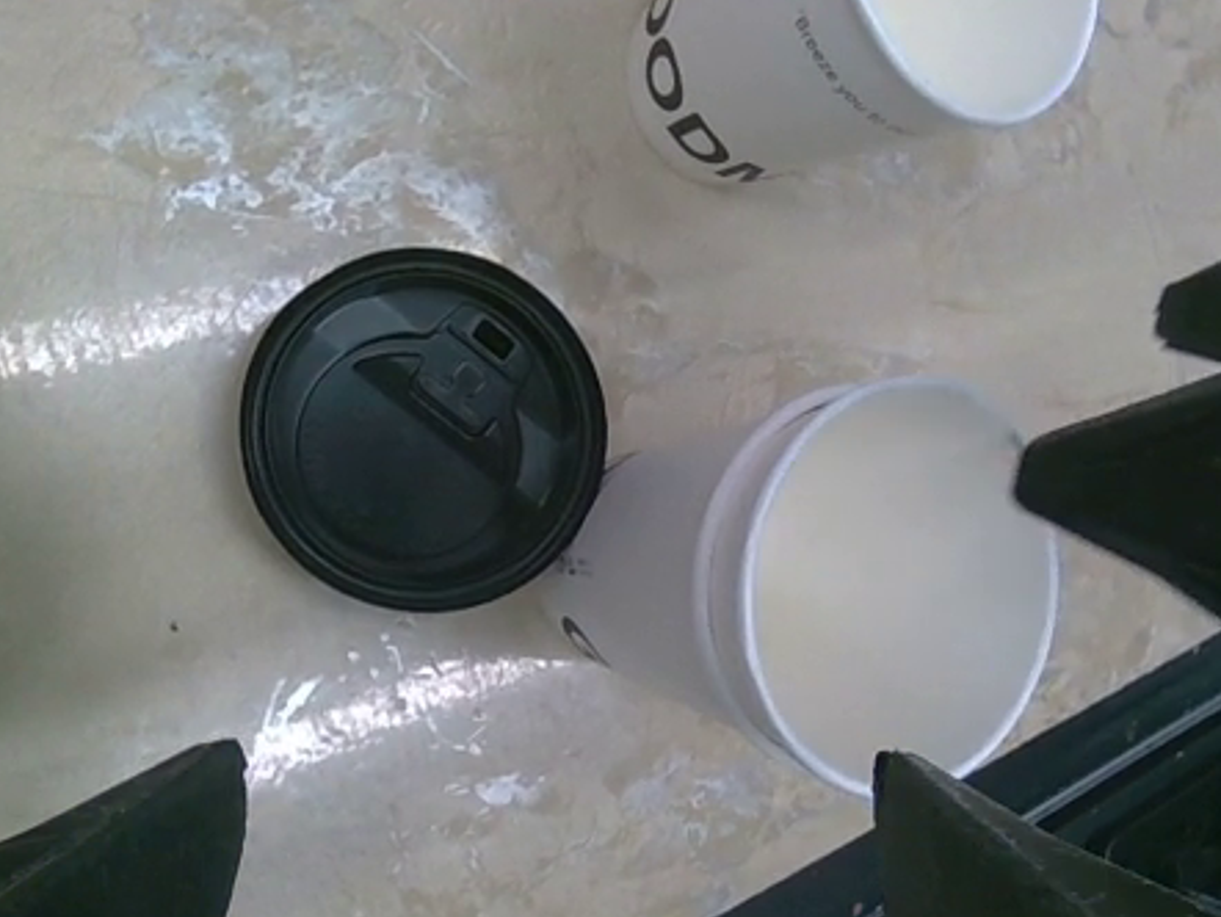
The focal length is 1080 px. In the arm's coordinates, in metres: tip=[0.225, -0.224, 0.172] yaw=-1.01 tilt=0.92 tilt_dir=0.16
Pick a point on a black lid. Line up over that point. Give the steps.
Black lid: pixel (421, 401)
Going straight down, the gripper lands at: (299, 667)
Gap right in the picture ≈ 0.027 m
Gap up in the picture ≈ 0.071 m
Picture right, in the arm's axes = (cos(yaw), sin(yaw)) = (cos(-1.01), sin(-1.01)) = (0.532, -0.847)
Picture up, in the arm's axes = (-sin(yaw), cos(yaw)) = (0.847, 0.532)
Move = gap right · picture right + gap up · picture up = 0.027 · (0.532, -0.847) + 0.071 · (0.847, 0.532) = (0.075, 0.015) m
Goal = tip + move = (0.225, -0.224) + (0.075, 0.015) = (0.300, -0.209) m
Length of the move = √(0.075² + 0.015²) = 0.076 m
Lined up before the move (within 0.02 m)? 0.076 ≥ 0.02, so no
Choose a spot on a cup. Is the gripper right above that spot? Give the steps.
Cup: pixel (808, 42)
Going straight down, the gripper lands at: (299, 667)
Gap right in the picture ≈ 0.097 m
Gap up in the picture ≈ 0.152 m
Picture right, in the arm's axes = (cos(yaw), sin(yaw)) = (cos(-1.01), sin(-1.01)) = (0.532, -0.847)
Picture up, in the arm's axes = (-sin(yaw), cos(yaw)) = (0.847, 0.532)
Move = gap right · picture right + gap up · picture up = 0.097 · (0.532, -0.847) + 0.152 · (0.847, 0.532) = (0.180, -0.001) m
Goal = tip + move = (0.225, -0.224) + (0.180, -0.001) = (0.405, -0.225) m
Length of the move = √(0.180² + (-0.001)²) = 0.180 m
Lined up (within 0.02 m)? 0.180 ≥ 0.02, so no
